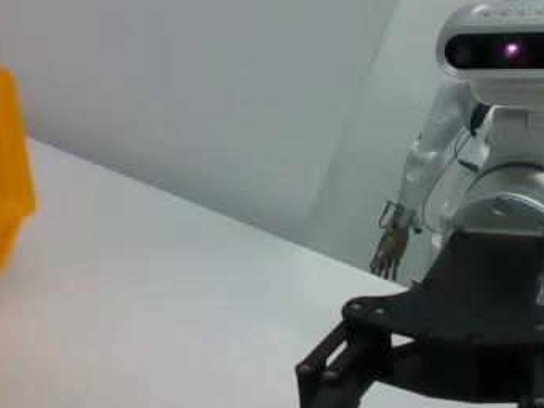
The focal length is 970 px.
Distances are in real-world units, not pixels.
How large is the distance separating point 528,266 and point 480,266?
1.9cm

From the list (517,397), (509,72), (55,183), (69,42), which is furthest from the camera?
(69,42)

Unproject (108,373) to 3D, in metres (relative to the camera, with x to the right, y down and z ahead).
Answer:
(-0.083, 0.086, 0.499)

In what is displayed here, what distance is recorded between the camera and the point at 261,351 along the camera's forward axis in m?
0.594

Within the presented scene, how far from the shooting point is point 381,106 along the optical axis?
2.718 m

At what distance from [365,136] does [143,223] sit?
6.723 ft

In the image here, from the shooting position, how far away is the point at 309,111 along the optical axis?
840 millimetres

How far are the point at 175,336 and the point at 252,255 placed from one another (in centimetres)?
19.6

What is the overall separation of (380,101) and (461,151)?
739 millimetres

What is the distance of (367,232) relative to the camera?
280.1 centimetres

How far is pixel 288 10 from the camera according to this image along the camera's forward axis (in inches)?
32.36

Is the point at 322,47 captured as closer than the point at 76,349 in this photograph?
No

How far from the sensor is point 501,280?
381 millimetres

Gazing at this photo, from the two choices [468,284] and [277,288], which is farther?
[277,288]

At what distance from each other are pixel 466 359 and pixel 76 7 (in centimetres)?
59.3

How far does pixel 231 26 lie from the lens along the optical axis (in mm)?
828

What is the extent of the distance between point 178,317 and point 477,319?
0.903 feet

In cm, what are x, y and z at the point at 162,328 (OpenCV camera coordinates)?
(-6.4, 7.3, 57.2)

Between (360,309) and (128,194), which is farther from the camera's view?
(128,194)

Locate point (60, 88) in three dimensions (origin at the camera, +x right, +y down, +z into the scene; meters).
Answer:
(-0.185, -0.101, 0.853)

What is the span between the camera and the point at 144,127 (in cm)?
85.3

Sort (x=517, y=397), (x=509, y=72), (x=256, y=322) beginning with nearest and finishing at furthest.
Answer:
(x=517, y=397), (x=509, y=72), (x=256, y=322)

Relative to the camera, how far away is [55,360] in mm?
491
